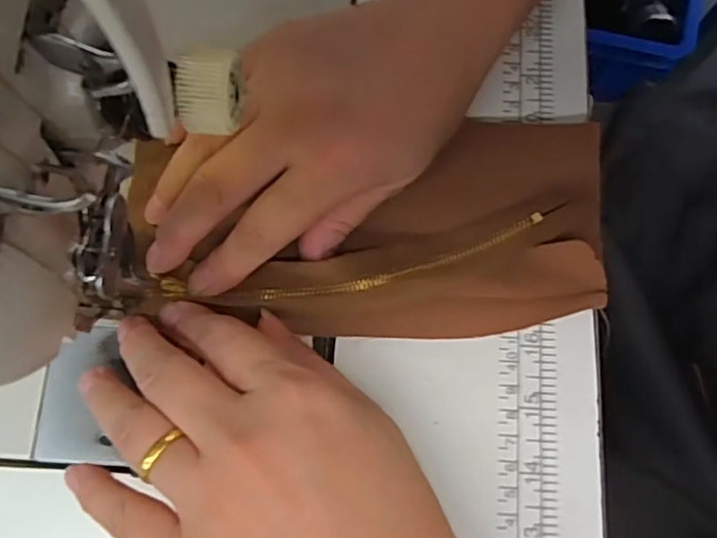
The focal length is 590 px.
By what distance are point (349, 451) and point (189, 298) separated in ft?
0.342

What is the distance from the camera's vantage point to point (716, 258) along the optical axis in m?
0.397

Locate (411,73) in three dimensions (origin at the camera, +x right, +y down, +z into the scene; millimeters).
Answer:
(20, -74, 222)

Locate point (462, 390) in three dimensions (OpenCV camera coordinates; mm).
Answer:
(44, 51, 246)

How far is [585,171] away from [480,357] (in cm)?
9.6

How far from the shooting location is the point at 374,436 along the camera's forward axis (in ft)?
0.645

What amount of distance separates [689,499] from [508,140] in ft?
0.822

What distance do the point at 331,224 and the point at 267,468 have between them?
0.101 m

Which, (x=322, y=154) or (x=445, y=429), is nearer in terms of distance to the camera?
(x=322, y=154)

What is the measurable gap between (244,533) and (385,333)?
0.099 metres

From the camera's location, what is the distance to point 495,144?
268 millimetres

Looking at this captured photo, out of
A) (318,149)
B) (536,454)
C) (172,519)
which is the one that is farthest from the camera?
(536,454)

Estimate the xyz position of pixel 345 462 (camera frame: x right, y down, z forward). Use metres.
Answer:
(-0.004, 0.062, 0.187)

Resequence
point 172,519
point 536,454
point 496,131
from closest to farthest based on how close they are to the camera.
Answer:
1. point 172,519
2. point 536,454
3. point 496,131

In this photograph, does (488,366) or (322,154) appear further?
(488,366)

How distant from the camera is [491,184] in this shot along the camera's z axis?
0.864 ft

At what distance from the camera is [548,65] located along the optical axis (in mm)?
275

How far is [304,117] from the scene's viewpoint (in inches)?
8.38

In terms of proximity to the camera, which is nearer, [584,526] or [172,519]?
[172,519]

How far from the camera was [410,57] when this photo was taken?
0.224 m

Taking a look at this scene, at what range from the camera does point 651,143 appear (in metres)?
0.420

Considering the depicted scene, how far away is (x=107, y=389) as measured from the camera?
21.8 centimetres

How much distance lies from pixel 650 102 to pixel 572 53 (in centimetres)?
21.3
